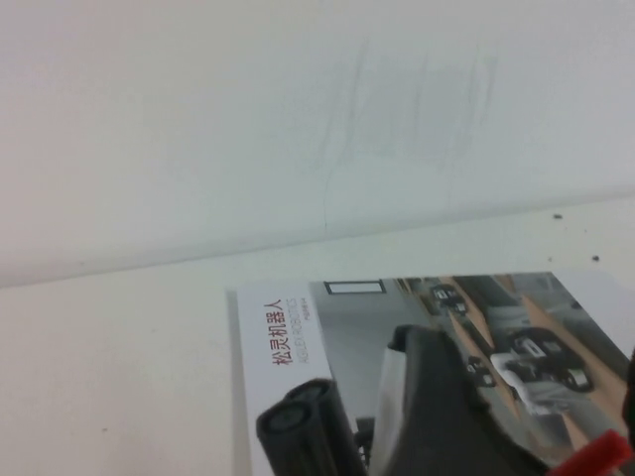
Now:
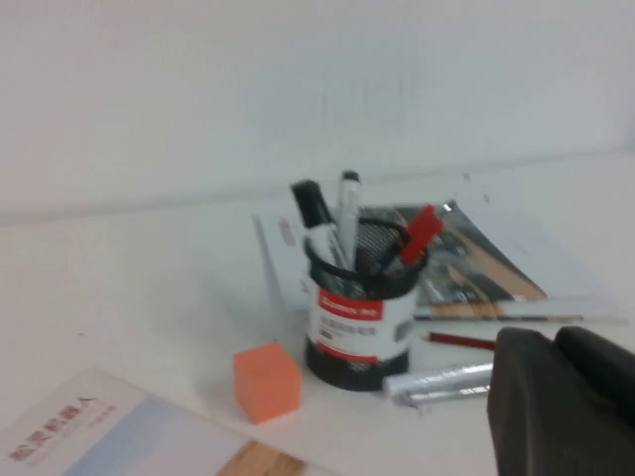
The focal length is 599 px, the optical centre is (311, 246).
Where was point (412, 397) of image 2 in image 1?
out of view
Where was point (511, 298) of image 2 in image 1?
out of view
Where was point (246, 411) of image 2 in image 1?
out of view
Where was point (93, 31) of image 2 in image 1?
out of view
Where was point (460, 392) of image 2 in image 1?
out of view
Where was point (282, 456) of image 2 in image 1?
out of view
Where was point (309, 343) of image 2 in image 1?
out of view
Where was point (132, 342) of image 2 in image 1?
out of view
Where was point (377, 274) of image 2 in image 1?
out of view
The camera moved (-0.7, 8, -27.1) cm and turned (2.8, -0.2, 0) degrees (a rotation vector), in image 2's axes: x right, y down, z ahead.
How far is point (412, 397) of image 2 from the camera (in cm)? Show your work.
Match in image 1: out of view, so can't triangulate
Depth by eye ≈ 45.4 cm
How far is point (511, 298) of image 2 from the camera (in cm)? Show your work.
Match in image 1: out of view, so can't triangulate
Depth by eye ≈ 58.0 cm
